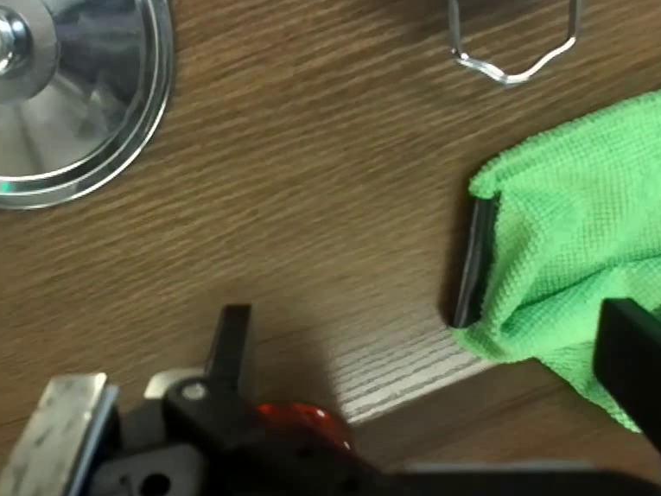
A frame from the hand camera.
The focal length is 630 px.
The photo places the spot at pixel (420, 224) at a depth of 22.4 cm.
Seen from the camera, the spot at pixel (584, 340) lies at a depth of 23.8 cm.
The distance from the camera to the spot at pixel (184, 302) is 22.2 cm.
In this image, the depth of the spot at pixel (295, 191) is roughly 21.3 cm.
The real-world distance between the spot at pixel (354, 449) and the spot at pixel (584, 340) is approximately 10.0 cm.
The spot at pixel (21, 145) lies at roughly 19.3 cm from the camera.
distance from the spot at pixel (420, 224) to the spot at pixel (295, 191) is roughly 4.6 cm
